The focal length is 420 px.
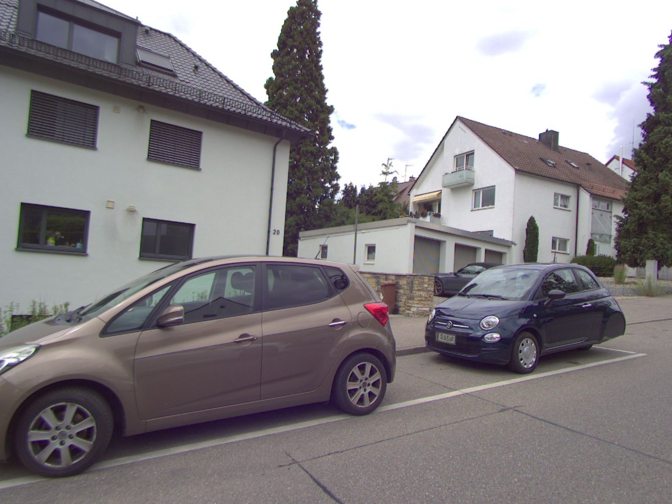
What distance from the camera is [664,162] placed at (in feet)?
74.3

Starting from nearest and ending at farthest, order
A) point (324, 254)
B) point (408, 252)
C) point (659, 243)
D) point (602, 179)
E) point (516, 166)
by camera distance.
1. point (408, 252)
2. point (324, 254)
3. point (659, 243)
4. point (516, 166)
5. point (602, 179)

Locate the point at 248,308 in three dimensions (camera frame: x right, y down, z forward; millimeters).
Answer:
(-782, 485, 3689)

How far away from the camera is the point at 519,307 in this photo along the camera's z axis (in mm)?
6122

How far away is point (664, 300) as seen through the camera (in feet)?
50.6

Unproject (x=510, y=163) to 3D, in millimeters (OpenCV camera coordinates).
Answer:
(10515, -5151, 26100)

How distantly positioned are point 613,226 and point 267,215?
20746 mm

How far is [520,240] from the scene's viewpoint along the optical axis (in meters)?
26.5

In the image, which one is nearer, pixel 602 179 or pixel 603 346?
pixel 603 346

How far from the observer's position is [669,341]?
8.32m

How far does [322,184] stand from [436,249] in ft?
65.7

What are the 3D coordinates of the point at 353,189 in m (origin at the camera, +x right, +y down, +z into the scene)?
(1.71, -5.89, 41.24)

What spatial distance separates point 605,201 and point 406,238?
20.6 m

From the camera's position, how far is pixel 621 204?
78.5ft

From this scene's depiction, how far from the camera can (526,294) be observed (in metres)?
6.32

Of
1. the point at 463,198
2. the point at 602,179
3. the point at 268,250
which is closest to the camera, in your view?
the point at 268,250

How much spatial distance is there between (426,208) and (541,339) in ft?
83.0

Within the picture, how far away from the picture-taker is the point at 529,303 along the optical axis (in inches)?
245

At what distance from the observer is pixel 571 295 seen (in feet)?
22.3

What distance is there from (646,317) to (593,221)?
19408mm

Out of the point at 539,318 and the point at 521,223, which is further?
the point at 521,223

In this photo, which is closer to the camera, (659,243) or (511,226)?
(659,243)

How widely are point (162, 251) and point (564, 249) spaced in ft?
85.0
